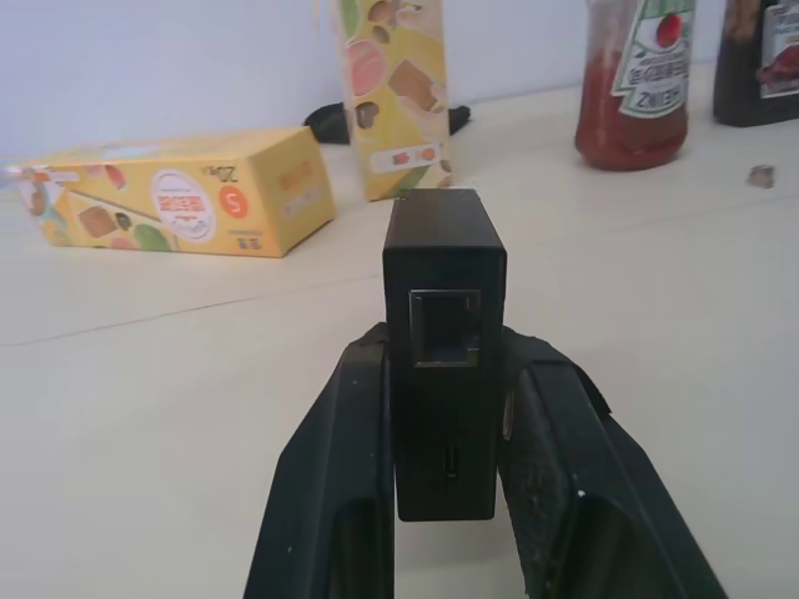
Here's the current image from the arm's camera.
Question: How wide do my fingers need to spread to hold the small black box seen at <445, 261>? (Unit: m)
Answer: 0.018 meters.

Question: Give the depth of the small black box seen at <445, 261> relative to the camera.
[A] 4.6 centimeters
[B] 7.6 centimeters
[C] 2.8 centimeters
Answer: B

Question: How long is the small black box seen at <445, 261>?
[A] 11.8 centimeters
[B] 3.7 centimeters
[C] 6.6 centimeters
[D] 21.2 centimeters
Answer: C

